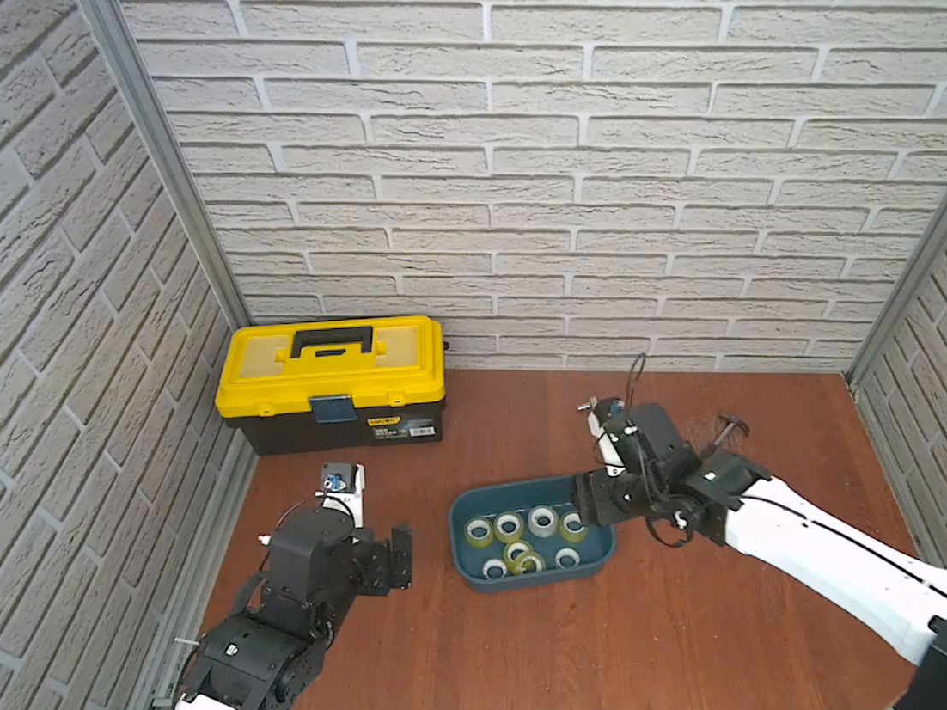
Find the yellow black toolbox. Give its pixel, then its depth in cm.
(294, 385), 98.8 cm
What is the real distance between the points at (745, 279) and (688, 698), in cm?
70.6
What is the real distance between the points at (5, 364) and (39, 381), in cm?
5.2
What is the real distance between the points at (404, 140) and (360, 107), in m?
0.073
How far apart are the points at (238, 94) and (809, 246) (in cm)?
91.5
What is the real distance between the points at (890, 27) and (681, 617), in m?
0.838
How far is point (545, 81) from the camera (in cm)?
85.1
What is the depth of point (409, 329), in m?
1.062
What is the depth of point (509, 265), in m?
1.087
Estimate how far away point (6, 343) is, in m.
0.645
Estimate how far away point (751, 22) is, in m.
0.797
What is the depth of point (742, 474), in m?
0.585
